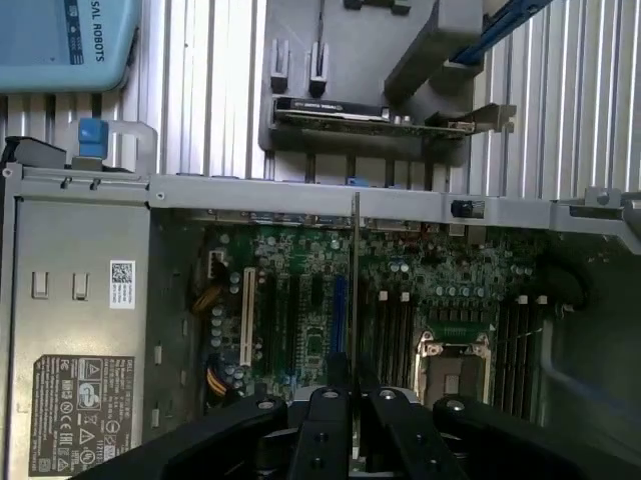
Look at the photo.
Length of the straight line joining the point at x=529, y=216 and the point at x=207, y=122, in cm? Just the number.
28.7

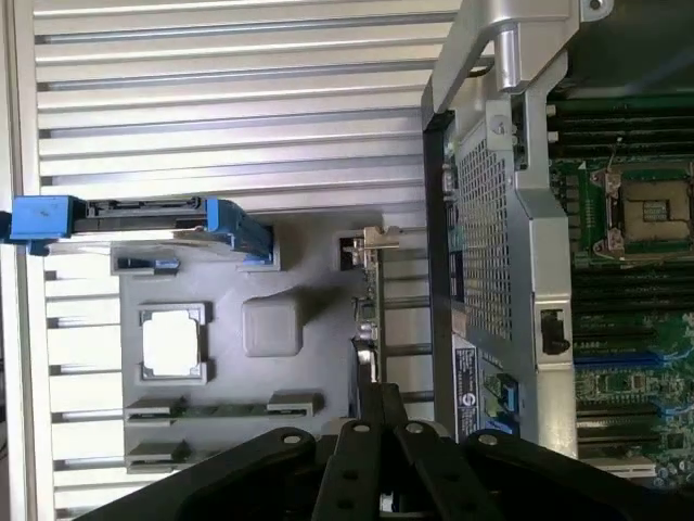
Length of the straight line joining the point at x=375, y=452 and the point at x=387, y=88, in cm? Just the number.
32.6

